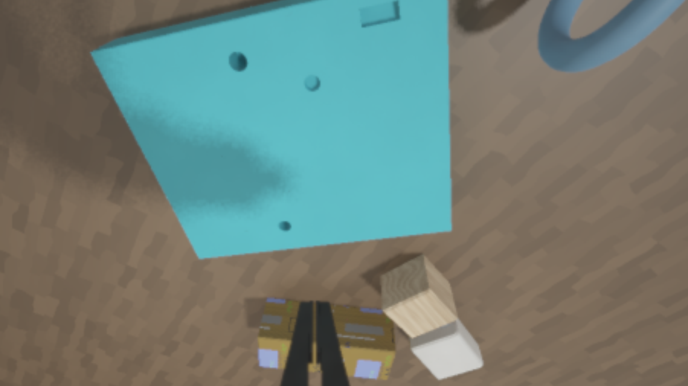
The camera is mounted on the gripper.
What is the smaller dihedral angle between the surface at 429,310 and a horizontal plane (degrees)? About 0°
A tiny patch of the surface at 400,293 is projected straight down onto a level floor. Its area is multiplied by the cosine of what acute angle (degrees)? About 89°
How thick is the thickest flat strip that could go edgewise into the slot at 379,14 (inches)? About 0.3 in
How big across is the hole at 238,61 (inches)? About 0.3 in
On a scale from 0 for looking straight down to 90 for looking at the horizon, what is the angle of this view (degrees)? About 33°
